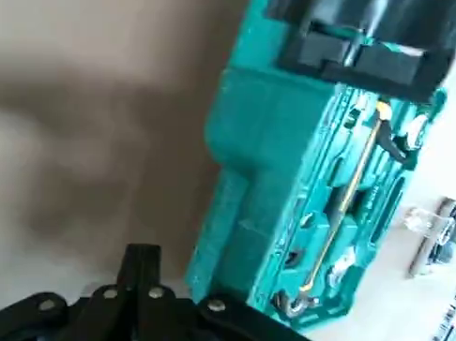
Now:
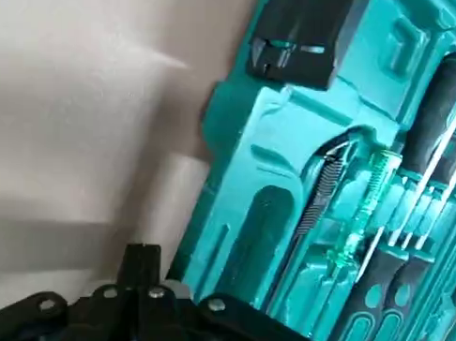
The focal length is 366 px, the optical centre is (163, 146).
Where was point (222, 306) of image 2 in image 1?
on the gripper
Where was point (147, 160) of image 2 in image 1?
[16, 110]
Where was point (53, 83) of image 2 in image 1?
out of view
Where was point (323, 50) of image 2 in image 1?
moved
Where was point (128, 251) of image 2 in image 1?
on the gripper
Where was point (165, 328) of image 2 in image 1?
on the gripper
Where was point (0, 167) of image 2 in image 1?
out of view
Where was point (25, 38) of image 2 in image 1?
out of view
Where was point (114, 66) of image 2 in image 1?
out of view
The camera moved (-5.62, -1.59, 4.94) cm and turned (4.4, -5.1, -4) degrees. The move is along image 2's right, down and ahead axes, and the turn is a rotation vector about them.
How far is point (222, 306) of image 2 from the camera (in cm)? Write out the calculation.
In image 1: it moves with the camera, so can't triangulate
Estimated depth: about 10.1 cm
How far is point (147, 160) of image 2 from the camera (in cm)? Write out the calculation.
In image 1: (16, 110)
Lens distortion: small
Without the rotation = (16, 110) rotated by (-4.4, 5.1, 4) degrees = (55, 130)
Shift in x = 55 - 147 = -92 px
Pixels from centre = 55 - 163 = -108 px
Depth = (focal length * move right - pixels from centre * move ahead) / shift = (366 * (-5.62) - (-108) * 4.94) / (-92) = (-2056.92 - (-533.52)) / (-92) = -1523.4 / (-92) = 16.6 cm
